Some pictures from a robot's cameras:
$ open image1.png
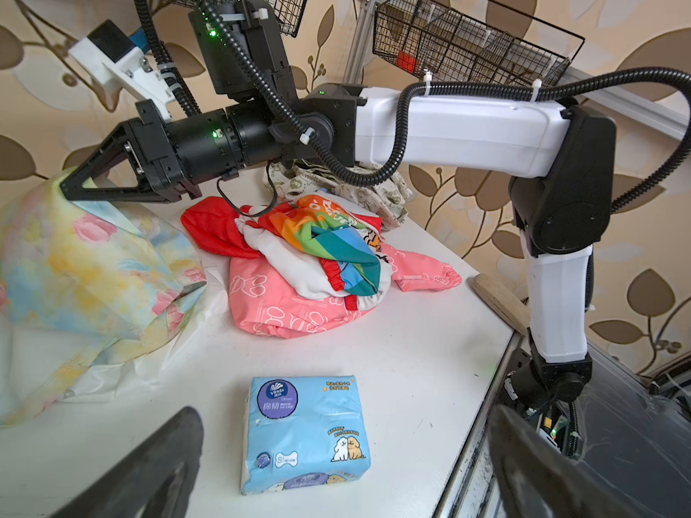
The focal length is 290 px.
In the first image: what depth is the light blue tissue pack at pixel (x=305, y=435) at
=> Around 31.2 centimetres
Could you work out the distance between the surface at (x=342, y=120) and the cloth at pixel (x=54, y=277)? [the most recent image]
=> Around 28.2 centimetres
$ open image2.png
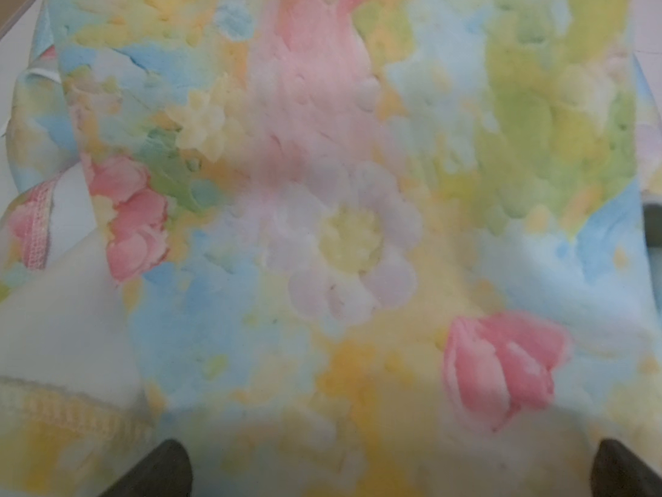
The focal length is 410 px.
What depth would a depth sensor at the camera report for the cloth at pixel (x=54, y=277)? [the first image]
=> Around 24.9 centimetres
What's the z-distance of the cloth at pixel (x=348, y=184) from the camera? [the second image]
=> Around 11.9 centimetres
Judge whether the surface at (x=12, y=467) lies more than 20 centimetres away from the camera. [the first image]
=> Yep
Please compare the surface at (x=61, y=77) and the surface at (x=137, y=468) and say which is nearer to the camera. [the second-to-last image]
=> The surface at (x=137, y=468)
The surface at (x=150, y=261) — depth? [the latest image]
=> Around 12.9 centimetres
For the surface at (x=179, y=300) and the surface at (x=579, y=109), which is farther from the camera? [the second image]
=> The surface at (x=179, y=300)
